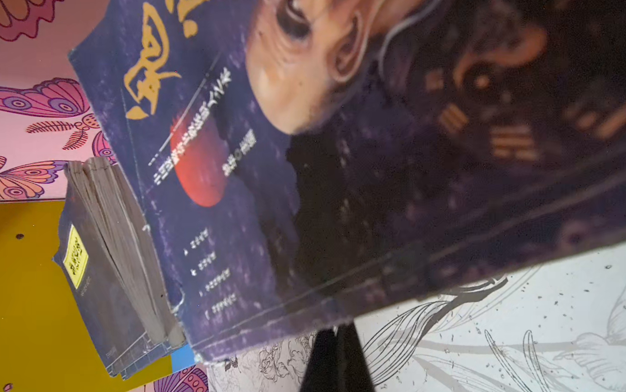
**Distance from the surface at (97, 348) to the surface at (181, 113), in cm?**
32.2 cm

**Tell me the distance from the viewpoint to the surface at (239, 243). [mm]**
114 mm

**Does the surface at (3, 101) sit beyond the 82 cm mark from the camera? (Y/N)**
N

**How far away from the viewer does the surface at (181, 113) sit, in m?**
0.118 m

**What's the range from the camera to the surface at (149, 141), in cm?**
13.6 cm

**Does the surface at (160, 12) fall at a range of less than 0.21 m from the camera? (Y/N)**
Y

